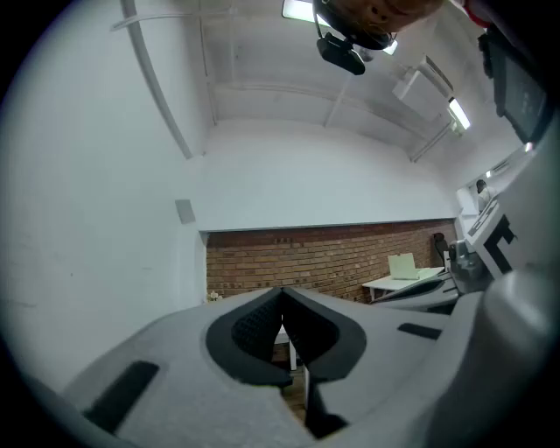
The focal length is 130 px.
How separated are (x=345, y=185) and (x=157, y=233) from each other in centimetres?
186.4

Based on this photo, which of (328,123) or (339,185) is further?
(328,123)

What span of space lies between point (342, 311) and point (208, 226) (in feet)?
4.145

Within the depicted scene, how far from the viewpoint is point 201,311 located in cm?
6.3

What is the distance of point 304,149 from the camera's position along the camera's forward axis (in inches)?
61.21

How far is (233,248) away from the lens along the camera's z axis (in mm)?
1241

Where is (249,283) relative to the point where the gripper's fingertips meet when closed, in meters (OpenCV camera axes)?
(-0.280, 0.520, 1.046)

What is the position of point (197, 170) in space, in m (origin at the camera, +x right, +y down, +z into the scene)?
(-0.775, -0.503, 1.088)

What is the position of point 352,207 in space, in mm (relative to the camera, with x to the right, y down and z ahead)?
(824, -171, 1364)

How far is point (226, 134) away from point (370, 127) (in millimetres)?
2404

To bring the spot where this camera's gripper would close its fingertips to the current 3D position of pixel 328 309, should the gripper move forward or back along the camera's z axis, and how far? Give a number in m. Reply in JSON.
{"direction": "back", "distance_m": 0.044}

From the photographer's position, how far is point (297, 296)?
9.2 cm

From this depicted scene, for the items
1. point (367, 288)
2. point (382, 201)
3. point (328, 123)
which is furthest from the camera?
point (328, 123)

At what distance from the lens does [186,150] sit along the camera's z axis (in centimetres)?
102.0

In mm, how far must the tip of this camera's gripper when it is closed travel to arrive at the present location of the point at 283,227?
1110

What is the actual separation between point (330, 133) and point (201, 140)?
1828mm

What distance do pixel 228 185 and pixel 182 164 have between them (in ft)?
1.658

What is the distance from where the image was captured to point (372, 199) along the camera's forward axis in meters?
1.442

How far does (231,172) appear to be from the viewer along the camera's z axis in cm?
132.1

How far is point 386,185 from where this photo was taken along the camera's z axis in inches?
61.79

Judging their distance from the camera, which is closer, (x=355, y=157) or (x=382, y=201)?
(x=382, y=201)

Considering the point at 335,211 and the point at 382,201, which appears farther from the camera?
the point at 382,201

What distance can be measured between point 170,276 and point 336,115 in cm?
286.3

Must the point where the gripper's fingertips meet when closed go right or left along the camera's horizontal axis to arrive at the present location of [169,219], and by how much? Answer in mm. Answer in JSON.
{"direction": "left", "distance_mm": 879}

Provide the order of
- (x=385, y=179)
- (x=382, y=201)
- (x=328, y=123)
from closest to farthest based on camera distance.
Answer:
(x=382, y=201), (x=385, y=179), (x=328, y=123)

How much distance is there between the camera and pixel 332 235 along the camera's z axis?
1.390 metres

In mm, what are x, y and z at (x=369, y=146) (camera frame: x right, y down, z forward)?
(1560, -1316, 1811)
